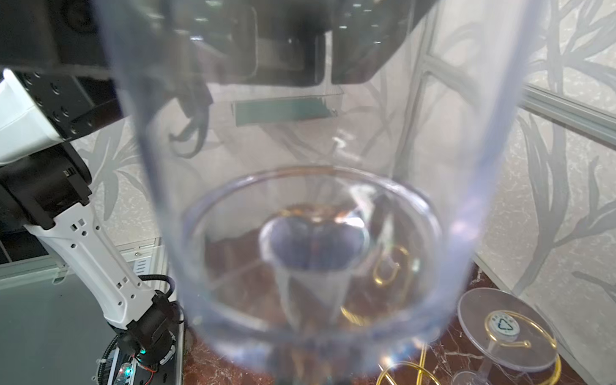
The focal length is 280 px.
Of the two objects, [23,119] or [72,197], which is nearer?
[23,119]

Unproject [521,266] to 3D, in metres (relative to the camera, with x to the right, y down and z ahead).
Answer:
(0.491, 0.159, 0.656)

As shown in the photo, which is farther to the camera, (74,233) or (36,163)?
(74,233)

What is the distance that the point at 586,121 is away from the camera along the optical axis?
0.463 meters

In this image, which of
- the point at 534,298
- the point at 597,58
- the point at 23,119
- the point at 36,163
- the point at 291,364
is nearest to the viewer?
the point at 291,364

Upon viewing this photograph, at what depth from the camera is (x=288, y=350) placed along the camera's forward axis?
0.079 m

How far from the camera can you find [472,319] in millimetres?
247

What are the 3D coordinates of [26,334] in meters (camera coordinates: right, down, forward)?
(-0.591, 0.279, 0.596)

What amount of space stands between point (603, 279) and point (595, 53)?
362mm

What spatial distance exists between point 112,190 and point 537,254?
0.987 m

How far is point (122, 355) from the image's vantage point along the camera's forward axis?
0.556 metres

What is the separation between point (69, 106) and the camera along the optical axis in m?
0.191

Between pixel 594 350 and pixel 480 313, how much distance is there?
1.680 feet

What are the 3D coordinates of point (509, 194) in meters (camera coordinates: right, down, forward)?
(0.462, 0.005, 0.653)

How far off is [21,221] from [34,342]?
44.3 centimetres

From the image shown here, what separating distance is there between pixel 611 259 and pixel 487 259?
0.266 meters

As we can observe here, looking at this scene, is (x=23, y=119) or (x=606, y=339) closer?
(x=23, y=119)

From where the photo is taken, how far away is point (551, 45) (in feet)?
1.720

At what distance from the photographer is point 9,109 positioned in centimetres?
22.5

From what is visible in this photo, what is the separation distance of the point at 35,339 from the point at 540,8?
1.130 m

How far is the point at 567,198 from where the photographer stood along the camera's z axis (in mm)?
542

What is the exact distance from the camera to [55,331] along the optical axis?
602mm

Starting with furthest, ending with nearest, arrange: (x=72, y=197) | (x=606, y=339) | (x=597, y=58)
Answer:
(x=606, y=339), (x=597, y=58), (x=72, y=197)
